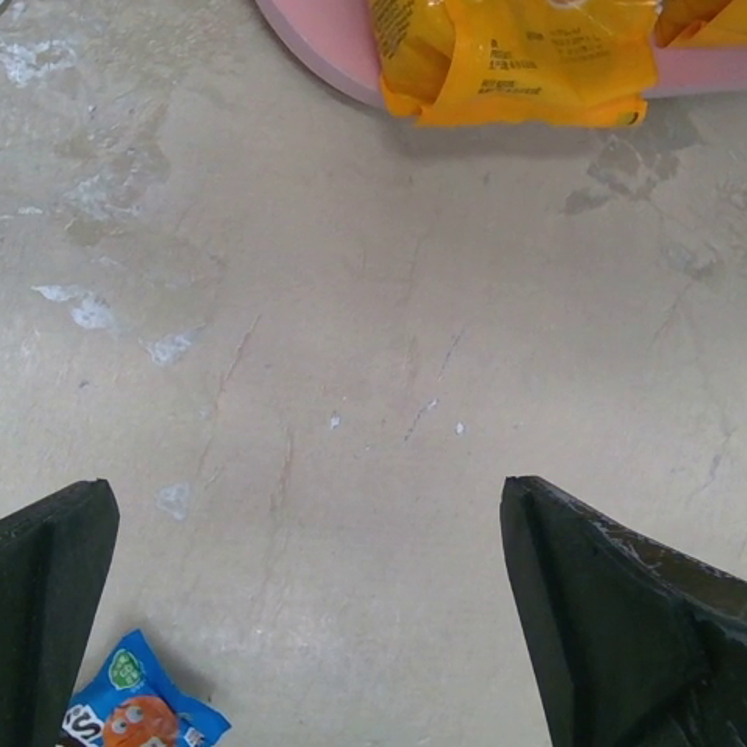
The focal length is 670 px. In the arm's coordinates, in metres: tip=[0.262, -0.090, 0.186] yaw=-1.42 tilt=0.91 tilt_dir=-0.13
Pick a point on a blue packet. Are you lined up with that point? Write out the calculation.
Blue packet: at (129, 711)
Going straight down, the gripper lands at: (199, 445)
Offset right in the image ≈ -0.030 m
Offset up in the image ≈ -0.111 m
Image right, in the arm's axes = (cos(yaw), sin(yaw)) = (cos(-1.42), sin(-1.42)) = (0.150, -0.989)
Image up, in the arm's axes = (-sin(yaw), cos(yaw)) = (0.989, 0.150)
Move = offset right · image right + offset up · image up = -0.030 · (0.150, -0.989) + (-0.111) · (0.989, 0.150) = (-0.114, 0.013) m
New position = tip + move = (0.262, -0.090) + (-0.114, 0.013) = (0.148, -0.077) m
Length of the move = √((-0.114)² + 0.013²) = 0.115 m
Lined up (within 0.02 m)? 0.115 ≥ 0.02, so no
